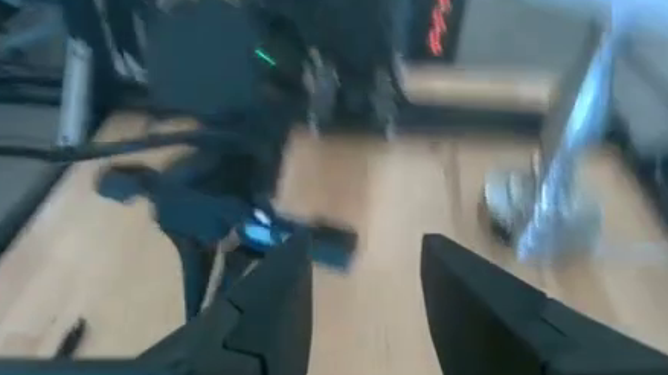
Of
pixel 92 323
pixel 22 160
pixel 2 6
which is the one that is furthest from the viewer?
pixel 2 6

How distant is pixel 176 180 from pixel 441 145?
0.454 meters

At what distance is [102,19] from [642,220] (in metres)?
0.697

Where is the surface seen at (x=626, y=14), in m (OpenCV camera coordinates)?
(0.177, -0.105, 0.301)

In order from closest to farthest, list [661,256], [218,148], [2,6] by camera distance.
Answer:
[218,148] < [661,256] < [2,6]

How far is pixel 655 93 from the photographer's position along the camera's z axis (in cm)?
253.5

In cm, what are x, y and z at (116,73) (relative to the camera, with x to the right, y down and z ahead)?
(-30.3, -15.8, 67.3)

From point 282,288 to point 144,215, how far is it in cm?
50.7

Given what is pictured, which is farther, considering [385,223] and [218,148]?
[385,223]

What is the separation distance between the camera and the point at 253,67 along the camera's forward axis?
0.245 metres

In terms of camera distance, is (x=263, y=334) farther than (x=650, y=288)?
No

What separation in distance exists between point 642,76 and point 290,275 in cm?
315.0

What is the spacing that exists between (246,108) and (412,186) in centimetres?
38.3

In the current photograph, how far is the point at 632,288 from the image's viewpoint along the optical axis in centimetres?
49.7

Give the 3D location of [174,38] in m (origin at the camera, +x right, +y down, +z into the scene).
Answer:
(-0.081, -0.076, 0.247)

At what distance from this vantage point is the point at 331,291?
477 mm

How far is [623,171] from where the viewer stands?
0.646 m

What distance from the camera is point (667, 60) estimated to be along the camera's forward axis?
2785 mm

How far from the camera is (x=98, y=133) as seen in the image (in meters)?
0.660

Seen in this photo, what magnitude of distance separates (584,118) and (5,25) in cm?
291.0

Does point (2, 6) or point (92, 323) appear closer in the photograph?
point (92, 323)

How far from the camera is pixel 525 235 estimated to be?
20.21 inches

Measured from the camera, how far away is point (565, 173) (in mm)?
496
